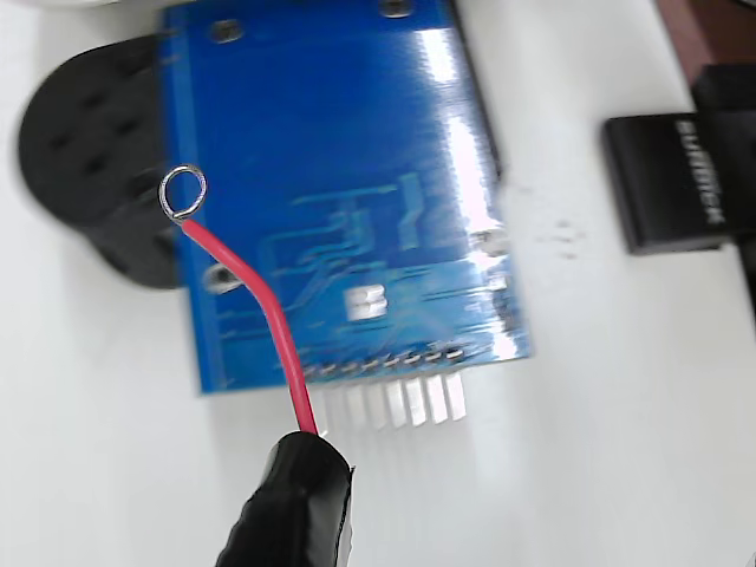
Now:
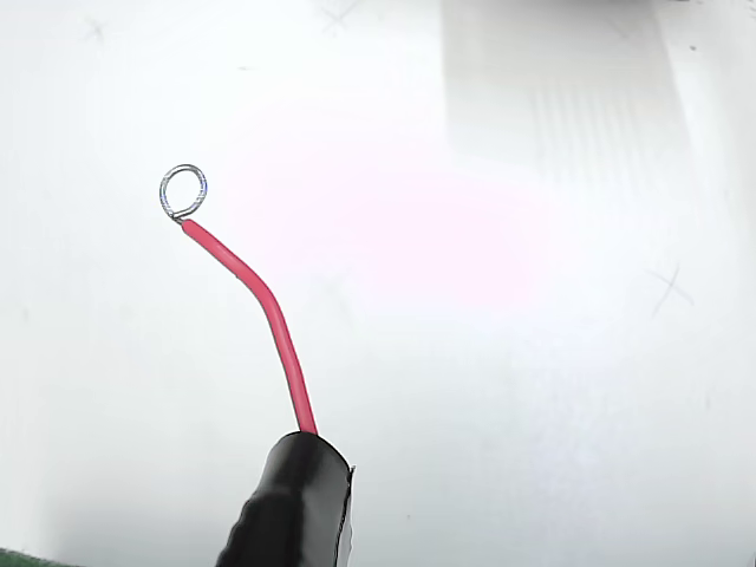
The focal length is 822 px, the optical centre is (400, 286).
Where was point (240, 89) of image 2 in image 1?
[20, 463]
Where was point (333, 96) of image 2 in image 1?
[101, 470]
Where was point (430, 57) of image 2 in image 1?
[183, 410]
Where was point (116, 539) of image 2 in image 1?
out of view
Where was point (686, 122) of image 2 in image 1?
[465, 448]
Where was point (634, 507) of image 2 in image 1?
out of view
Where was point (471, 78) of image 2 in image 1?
[227, 434]
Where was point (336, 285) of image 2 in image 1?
out of view
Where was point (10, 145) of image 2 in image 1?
out of view
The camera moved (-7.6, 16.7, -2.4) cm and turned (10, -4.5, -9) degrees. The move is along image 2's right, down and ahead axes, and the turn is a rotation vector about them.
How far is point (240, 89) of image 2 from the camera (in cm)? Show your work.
Same point in image 1: (20, 463)
Lens distortion: too large to triangulate
Depth by eye ≈ 29.3 cm
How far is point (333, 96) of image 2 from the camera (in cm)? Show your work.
Same point in image 1: (101, 470)
Lens distortion: too large to triangulate
Depth by eye ≈ 29.0 cm
